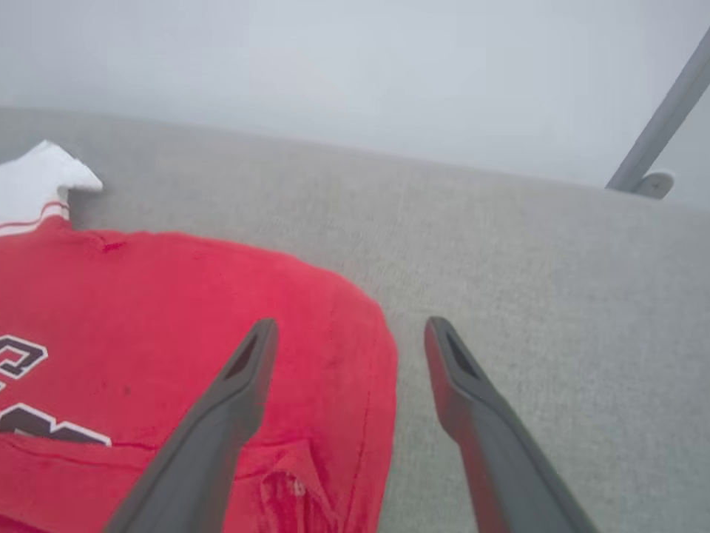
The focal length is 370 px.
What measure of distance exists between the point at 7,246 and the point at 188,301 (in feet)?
0.556

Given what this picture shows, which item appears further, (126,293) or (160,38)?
(160,38)

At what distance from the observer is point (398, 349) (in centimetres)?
22.5

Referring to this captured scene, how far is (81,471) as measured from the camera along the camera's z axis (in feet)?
0.582

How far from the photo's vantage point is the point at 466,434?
7.7 centimetres

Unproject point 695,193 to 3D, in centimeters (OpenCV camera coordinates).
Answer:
(45.3, -9.7, 48.2)

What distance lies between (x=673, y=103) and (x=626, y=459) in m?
0.408

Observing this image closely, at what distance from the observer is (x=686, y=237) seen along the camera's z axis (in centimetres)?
31.1

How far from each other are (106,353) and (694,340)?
379mm

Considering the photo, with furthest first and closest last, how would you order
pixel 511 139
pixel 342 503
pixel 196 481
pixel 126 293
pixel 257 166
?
pixel 511 139, pixel 257 166, pixel 126 293, pixel 342 503, pixel 196 481

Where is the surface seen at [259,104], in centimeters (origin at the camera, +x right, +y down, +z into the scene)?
(-12.8, -21.9, 48.8)

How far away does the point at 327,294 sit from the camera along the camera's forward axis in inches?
9.05

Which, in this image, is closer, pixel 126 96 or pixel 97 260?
pixel 97 260

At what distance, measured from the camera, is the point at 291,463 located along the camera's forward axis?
6.49 inches

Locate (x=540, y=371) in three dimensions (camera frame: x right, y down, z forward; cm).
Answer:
(11.1, 6.3, 22.1)

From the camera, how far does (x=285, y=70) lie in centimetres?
44.8

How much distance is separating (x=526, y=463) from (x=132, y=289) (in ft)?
0.836

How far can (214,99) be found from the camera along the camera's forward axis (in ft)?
1.613

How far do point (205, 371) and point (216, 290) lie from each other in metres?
0.055

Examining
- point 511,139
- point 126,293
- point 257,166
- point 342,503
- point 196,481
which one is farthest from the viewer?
point 511,139

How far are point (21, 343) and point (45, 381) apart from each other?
0.122 feet

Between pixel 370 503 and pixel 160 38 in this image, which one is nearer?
pixel 370 503

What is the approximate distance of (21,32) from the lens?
1.490ft
